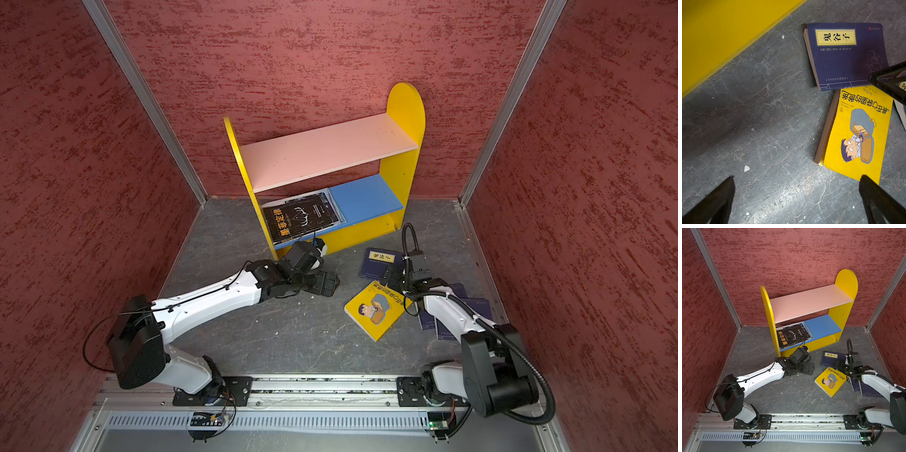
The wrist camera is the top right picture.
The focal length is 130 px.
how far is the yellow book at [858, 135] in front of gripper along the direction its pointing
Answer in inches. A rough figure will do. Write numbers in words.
Six inches
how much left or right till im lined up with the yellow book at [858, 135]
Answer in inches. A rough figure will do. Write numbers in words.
Five inches to the right
